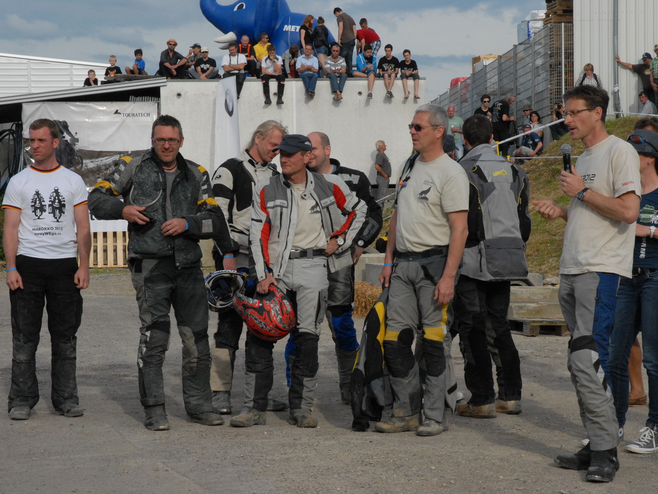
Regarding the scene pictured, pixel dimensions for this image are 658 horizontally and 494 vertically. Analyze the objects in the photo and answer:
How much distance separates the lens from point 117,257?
19239 millimetres

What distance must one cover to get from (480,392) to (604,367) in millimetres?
1597

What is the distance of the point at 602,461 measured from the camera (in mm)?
4316

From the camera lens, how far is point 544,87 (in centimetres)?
2169

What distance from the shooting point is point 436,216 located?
17.6ft

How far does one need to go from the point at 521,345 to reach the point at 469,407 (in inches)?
132

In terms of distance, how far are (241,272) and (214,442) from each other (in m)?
1.38

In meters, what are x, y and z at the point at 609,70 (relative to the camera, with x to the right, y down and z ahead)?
(7.12, -4.48, 20.82)

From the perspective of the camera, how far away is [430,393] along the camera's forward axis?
213 inches

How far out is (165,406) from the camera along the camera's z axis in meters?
5.96

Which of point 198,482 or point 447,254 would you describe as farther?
point 447,254

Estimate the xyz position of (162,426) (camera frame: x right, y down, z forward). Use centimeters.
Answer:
(-113, 122, 554)

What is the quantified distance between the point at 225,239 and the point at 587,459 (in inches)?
113

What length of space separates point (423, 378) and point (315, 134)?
207cm

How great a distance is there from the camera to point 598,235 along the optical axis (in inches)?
175

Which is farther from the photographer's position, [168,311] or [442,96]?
[442,96]

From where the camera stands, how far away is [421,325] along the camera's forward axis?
18.0ft

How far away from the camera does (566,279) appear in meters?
4.55

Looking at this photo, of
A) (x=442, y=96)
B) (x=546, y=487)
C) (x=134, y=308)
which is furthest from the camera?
(x=442, y=96)

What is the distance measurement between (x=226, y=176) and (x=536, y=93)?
17709 mm

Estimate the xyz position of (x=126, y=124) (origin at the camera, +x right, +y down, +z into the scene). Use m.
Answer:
(-4.83, -2.92, 19.47)

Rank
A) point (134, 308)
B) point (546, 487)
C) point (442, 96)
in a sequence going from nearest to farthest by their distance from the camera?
point (546, 487) < point (134, 308) < point (442, 96)

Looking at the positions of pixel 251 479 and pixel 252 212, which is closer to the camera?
pixel 251 479
